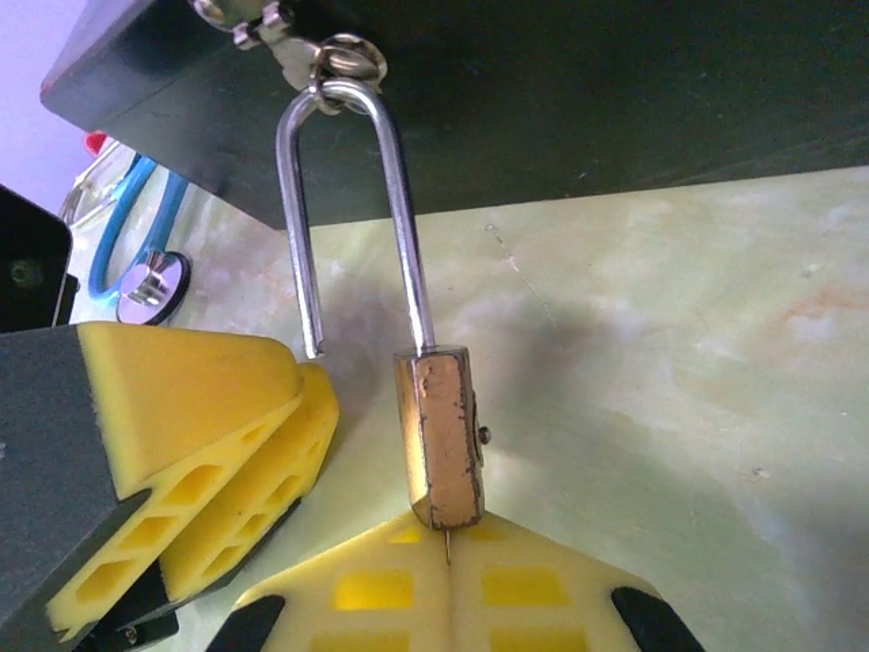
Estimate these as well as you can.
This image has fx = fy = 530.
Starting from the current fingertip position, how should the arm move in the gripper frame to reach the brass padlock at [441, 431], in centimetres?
Left 0.1 cm / up 2.5 cm / back 0.4 cm
